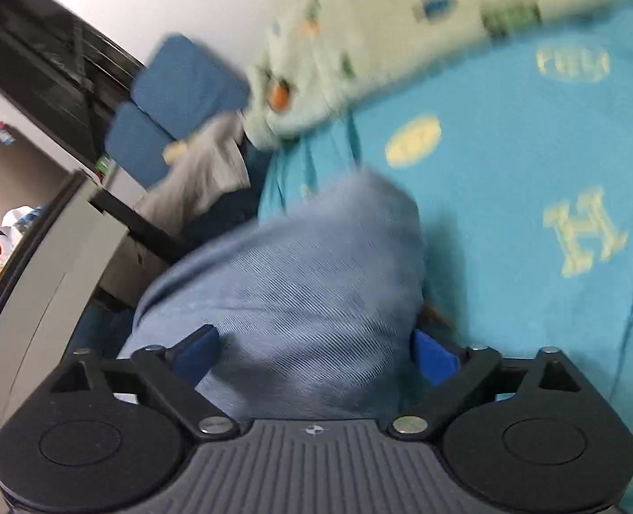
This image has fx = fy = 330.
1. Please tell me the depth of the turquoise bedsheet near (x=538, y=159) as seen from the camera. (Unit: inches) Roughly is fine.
roughly 7in
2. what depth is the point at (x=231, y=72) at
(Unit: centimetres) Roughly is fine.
roughly 102cm
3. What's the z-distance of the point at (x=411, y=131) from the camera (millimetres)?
roughly 323mm
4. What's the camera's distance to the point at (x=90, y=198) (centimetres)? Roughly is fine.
roughly 60cm
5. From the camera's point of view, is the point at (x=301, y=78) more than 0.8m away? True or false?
false
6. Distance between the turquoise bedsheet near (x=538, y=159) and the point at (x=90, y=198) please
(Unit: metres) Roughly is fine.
roughly 0.77m
